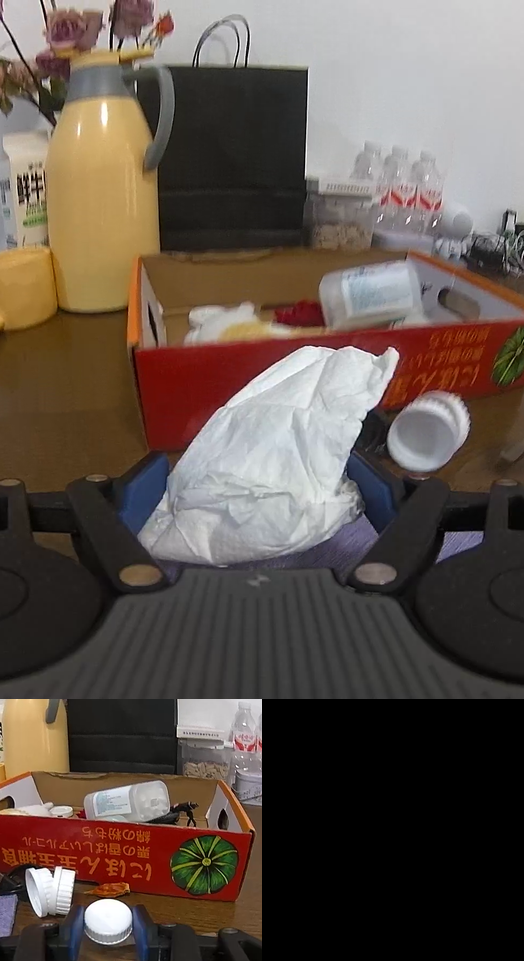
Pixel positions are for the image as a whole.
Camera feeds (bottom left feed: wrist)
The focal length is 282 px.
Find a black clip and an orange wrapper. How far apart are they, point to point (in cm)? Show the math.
Black clip: at (9, 881), depth ≈ 24.9 cm
Orange wrapper: at (111, 889), depth ≈ 24.7 cm
Difference across the image ≈ 9.5 cm
Depth difference = 24.9 - 24.7 = 0.2 cm
Straight-line distance = sqrt(difference across the image^2 + depth difference^2) = sqrt(9.5^2 + 0.2^2) = 9.5 cm
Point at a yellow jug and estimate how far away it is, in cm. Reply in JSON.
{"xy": [36, 731], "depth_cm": 49.2}
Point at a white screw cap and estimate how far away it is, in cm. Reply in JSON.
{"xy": [107, 922], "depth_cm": 13.6}
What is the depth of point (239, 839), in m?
0.21
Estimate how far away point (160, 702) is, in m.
0.53
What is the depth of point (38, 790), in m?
0.48
